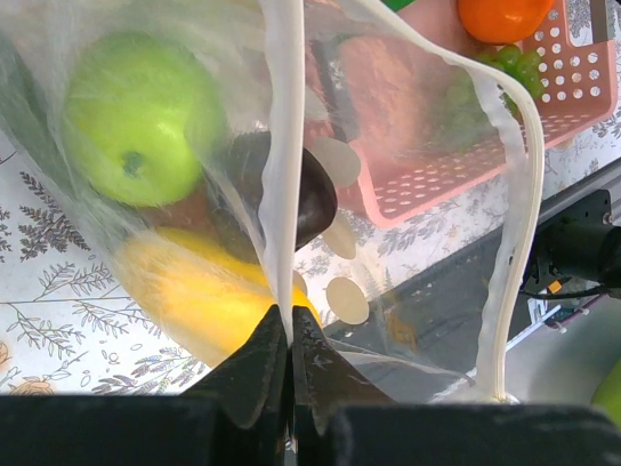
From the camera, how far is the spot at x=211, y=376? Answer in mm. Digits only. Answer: 89
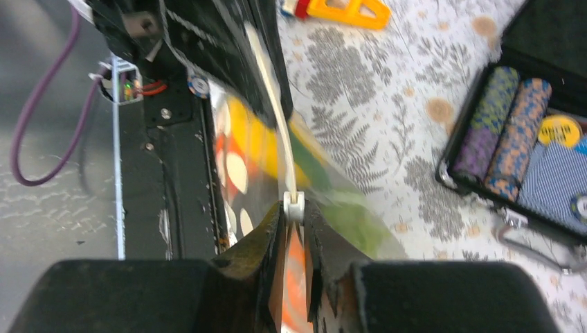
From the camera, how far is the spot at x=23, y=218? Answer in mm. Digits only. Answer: 406
